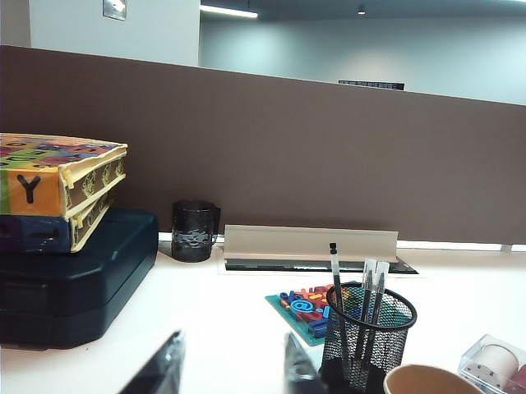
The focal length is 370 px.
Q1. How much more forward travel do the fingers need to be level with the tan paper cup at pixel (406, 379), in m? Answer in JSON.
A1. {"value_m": 0.127}

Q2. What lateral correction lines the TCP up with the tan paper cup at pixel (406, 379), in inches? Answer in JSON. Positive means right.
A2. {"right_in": 4.6}

